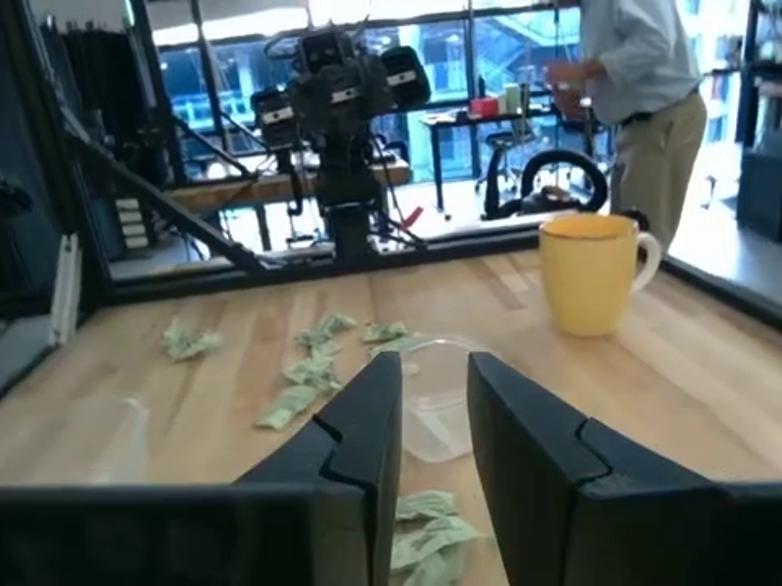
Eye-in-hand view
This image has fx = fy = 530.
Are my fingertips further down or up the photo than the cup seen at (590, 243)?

down

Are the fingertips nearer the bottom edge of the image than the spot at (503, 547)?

no

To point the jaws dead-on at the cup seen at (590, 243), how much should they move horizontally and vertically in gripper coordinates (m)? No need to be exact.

right 0.16, then down 0.07

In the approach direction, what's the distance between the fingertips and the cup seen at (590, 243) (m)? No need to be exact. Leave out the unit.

0.35

